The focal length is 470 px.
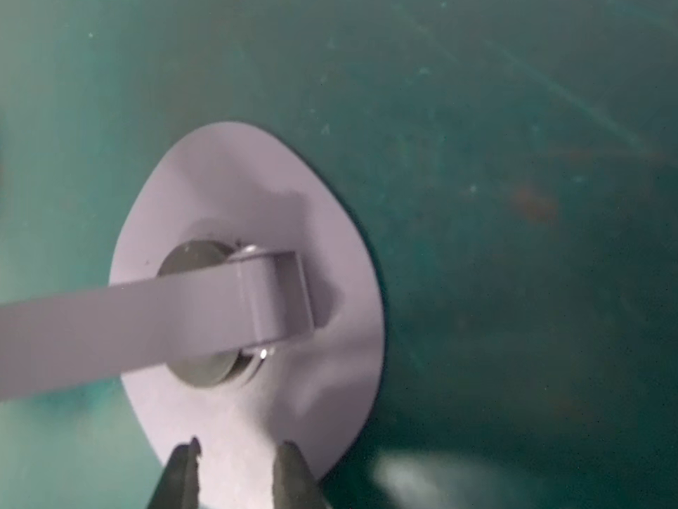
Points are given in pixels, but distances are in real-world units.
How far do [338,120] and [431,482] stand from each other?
0.067 meters

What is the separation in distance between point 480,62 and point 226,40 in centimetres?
6.3

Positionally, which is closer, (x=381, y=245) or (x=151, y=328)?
(x=151, y=328)

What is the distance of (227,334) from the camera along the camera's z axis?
3.44 inches

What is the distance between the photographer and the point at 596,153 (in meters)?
0.084

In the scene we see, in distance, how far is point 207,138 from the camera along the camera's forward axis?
0.117 metres

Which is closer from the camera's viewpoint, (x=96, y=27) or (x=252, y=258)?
(x=252, y=258)

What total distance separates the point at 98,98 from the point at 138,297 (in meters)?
0.099

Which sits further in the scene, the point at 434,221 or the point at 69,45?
the point at 69,45

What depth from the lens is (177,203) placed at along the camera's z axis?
121 mm

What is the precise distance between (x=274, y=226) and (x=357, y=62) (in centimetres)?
3.7

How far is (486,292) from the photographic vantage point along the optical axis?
0.091 metres

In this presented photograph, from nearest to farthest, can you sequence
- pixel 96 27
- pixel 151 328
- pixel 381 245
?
pixel 151 328 → pixel 381 245 → pixel 96 27

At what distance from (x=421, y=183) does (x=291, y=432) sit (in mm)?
56

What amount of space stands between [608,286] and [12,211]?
7.57 inches

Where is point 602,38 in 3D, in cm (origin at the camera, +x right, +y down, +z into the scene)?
(4.0, -3.2, 8.3)

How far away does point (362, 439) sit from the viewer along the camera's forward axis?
0.101 m

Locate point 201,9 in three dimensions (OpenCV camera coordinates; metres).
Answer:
(-0.038, -0.064, 0.122)

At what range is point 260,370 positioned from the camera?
10.9 centimetres

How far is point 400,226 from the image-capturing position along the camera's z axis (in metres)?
0.098

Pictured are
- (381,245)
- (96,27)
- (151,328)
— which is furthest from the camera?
(96,27)

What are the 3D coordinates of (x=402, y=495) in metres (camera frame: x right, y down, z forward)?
(0.010, 0.041, 0.098)

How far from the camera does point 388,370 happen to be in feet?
0.324
